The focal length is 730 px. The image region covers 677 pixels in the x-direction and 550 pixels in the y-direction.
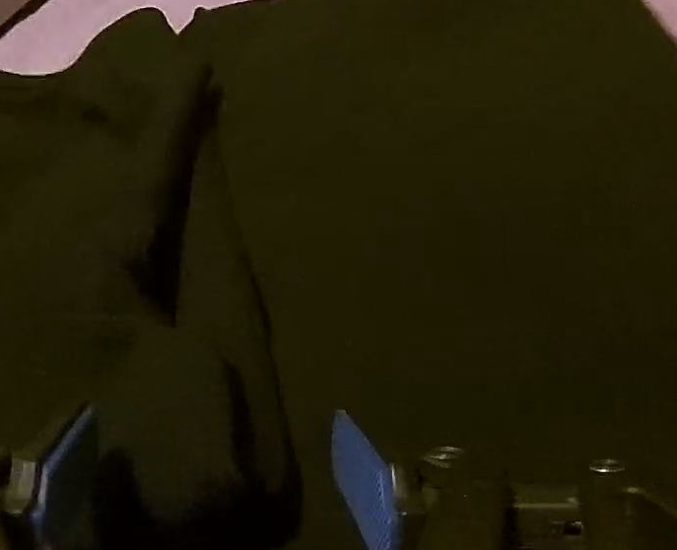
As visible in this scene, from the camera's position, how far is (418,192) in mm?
181

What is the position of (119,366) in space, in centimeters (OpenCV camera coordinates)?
(-5.2, 2.2, 17.0)

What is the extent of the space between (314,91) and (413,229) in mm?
73

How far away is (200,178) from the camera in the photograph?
21.4 centimetres

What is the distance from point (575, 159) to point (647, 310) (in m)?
0.044

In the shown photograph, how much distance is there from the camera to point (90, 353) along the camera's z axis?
174 millimetres

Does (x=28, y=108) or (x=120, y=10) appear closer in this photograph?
(x=28, y=108)

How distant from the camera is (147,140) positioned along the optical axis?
221 millimetres

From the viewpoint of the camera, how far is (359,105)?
0.212m

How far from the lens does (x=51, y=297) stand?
7.33 inches

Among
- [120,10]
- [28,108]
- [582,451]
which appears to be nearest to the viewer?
[582,451]

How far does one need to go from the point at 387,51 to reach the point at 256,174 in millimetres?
63

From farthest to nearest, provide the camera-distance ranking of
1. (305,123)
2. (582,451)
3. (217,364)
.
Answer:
1. (305,123)
2. (217,364)
3. (582,451)

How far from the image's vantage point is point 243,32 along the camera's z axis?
256mm

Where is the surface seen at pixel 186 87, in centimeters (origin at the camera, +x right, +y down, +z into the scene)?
(-4.9, -6.2, 23.1)

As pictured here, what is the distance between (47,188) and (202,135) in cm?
5.2

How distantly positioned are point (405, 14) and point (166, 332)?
13.9 cm

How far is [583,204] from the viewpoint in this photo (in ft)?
0.524

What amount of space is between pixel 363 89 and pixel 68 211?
3.78 inches

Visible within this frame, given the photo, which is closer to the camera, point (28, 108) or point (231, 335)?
point (231, 335)

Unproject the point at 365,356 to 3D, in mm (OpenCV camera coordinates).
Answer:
(6, 18, 163)

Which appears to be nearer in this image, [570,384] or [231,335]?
[570,384]

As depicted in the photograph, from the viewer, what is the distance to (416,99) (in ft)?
0.658
